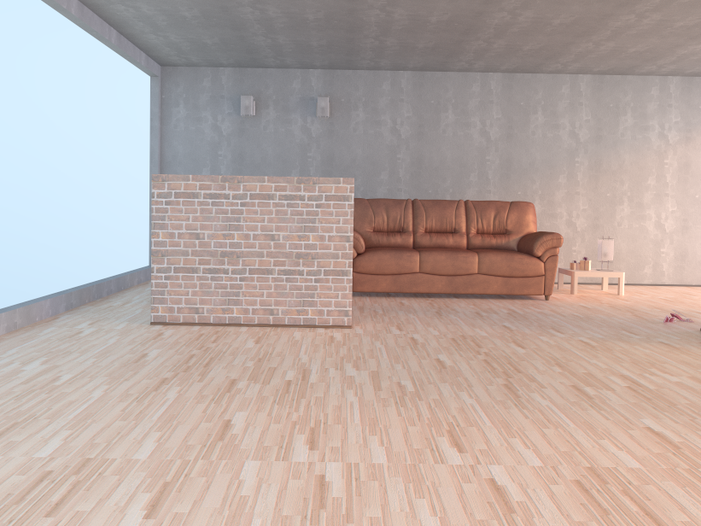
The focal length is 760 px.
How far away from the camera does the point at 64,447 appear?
2614mm

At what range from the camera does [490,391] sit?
356 centimetres

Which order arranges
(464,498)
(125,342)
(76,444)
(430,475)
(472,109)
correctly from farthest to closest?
(472,109) → (125,342) → (76,444) → (430,475) → (464,498)

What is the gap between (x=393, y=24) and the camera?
6614 millimetres

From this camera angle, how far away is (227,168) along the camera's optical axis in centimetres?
888

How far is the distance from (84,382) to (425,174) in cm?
597

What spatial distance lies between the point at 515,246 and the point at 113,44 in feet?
14.5

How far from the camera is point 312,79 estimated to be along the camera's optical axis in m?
8.82

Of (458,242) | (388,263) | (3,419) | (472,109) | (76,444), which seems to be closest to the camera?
(76,444)

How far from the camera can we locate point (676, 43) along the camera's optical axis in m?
7.16

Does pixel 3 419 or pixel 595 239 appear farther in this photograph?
pixel 595 239

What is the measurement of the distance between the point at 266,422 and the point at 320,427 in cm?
22

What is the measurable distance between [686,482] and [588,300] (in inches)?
200

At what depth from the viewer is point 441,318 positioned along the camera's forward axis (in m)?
5.91

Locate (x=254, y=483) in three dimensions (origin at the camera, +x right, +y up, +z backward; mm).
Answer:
(-293, -669, -2309)

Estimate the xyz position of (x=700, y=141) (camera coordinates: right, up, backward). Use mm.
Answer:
(4124, 1435, -8935)

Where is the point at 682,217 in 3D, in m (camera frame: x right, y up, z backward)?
(3.93, 0.54, -8.99)

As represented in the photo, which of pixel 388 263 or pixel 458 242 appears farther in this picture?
pixel 458 242

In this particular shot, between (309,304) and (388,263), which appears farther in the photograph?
(388,263)

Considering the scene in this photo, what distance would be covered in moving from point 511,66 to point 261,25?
3107 mm

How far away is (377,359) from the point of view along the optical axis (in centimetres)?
427

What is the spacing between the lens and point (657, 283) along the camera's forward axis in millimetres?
9046

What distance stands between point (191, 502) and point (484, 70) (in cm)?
744
